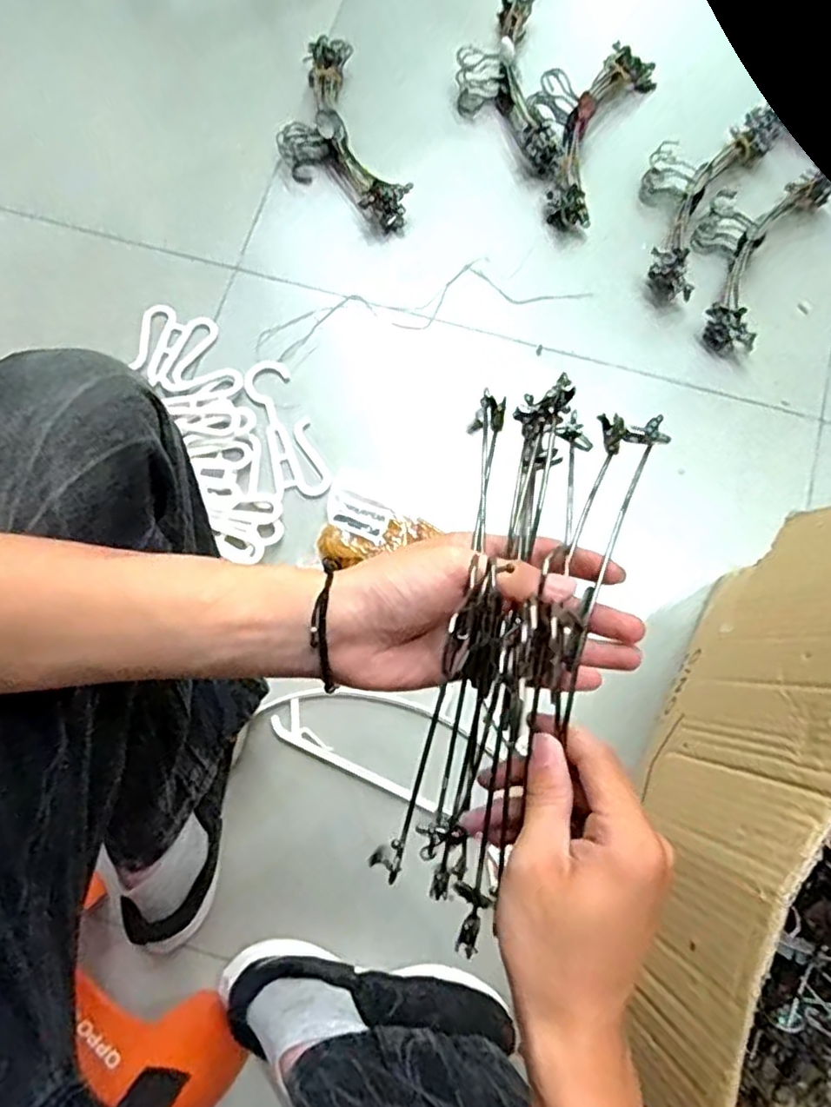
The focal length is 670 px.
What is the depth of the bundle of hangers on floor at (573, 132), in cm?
93.8
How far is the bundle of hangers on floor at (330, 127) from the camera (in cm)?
93.7
